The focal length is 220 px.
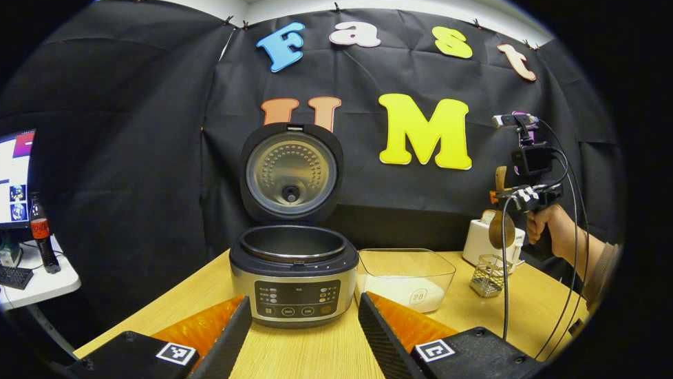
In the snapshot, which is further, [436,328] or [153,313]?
[153,313]

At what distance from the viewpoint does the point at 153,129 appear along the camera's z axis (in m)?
0.587

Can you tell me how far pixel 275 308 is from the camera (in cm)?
23.5

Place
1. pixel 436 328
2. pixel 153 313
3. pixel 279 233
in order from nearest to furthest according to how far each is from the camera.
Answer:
1. pixel 436 328
2. pixel 153 313
3. pixel 279 233

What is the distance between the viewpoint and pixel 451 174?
0.684 meters

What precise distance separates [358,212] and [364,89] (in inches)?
19.99

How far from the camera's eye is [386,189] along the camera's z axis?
723 mm

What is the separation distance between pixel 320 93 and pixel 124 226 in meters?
0.943

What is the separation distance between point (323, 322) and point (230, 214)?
70.1 centimetres

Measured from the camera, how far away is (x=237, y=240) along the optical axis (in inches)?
12.90

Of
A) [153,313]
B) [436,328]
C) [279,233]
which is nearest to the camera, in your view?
[436,328]

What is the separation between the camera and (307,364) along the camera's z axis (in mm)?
189

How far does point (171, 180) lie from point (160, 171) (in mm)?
60

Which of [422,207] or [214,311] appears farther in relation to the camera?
[422,207]

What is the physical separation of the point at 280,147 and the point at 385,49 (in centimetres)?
70.7

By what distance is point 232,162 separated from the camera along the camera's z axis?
2.540ft

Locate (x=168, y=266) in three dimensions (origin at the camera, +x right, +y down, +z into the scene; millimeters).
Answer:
(-682, 348, 642)

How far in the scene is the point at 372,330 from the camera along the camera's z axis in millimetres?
103

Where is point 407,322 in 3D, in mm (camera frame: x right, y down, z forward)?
(43, 81, 95)

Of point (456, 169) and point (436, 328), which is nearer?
point (436, 328)

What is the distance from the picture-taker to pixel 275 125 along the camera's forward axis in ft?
1.264

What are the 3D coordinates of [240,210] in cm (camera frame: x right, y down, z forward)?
(-38.8, 9.3, 82.0)

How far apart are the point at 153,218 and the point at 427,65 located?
126.2 centimetres
